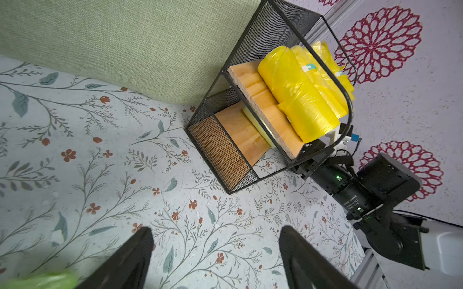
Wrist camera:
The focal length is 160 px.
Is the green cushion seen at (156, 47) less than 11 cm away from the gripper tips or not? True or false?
false

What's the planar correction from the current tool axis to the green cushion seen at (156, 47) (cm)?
8.4 cm left, 9.7 cm up

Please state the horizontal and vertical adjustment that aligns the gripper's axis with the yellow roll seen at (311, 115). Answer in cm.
12.2 cm right, 2.1 cm up

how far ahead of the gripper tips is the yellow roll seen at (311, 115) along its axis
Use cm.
~14.6 cm

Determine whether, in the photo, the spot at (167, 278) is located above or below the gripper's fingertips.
below

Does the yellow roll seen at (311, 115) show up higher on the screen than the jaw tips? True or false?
true

